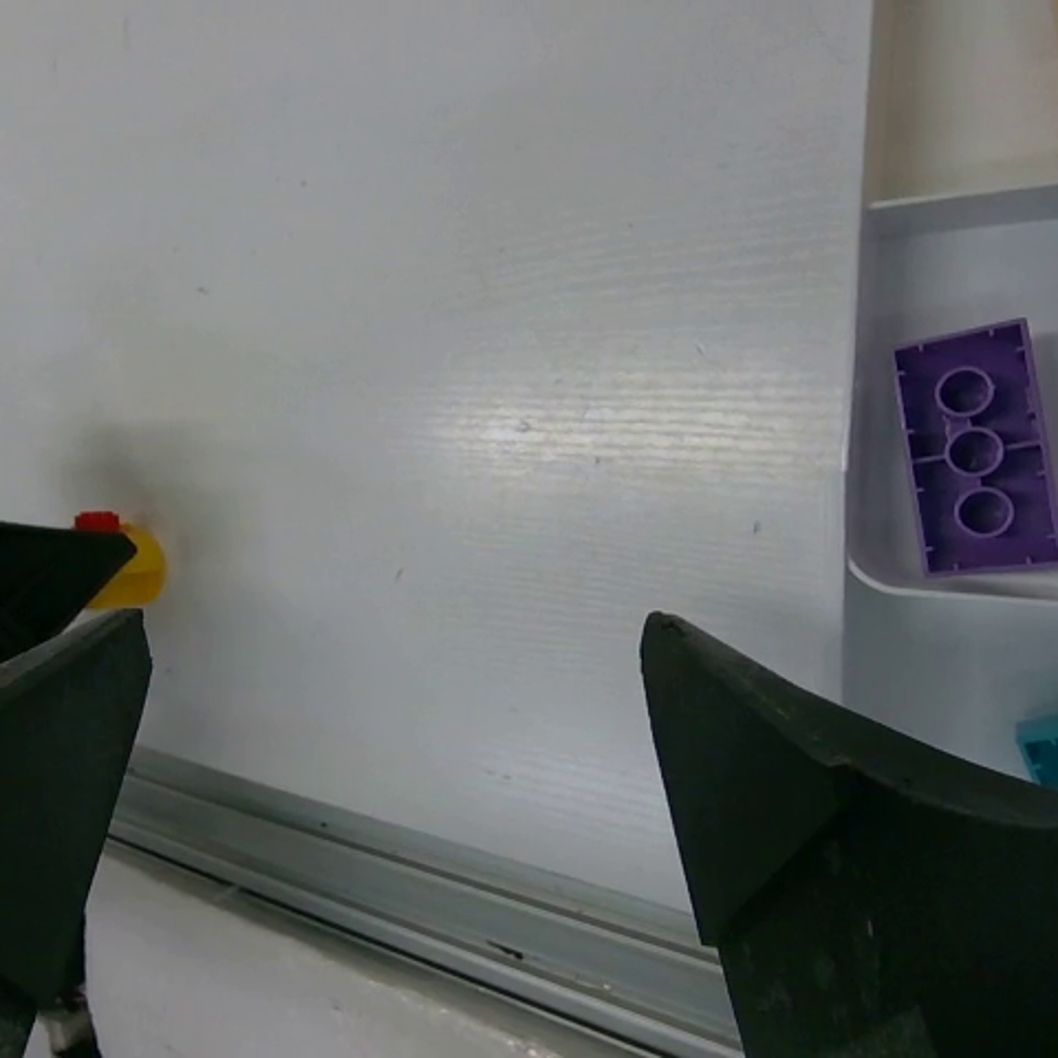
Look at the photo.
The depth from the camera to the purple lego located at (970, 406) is 226 millimetres.
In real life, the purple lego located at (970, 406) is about 62 millimetres long.
